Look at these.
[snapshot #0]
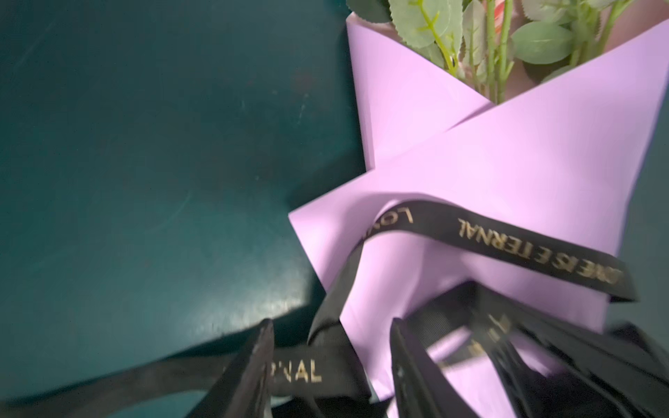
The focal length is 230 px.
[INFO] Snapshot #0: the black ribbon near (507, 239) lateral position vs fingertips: Right 12.0 centimetres
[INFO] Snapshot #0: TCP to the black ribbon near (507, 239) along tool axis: 6.8 centimetres
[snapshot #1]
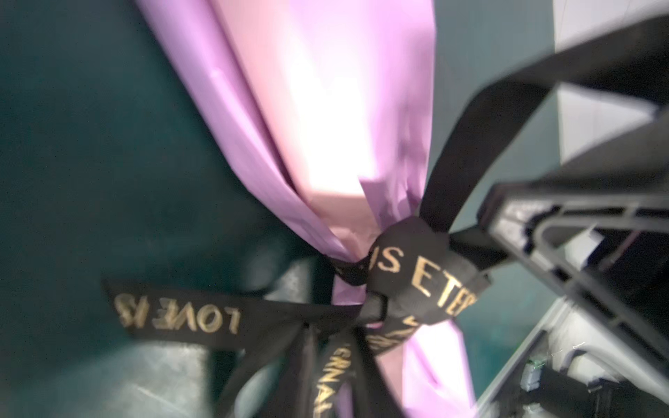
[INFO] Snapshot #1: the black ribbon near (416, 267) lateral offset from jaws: Right 3.3 centimetres
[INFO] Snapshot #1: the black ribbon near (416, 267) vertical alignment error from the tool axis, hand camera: Up 2.9 centimetres
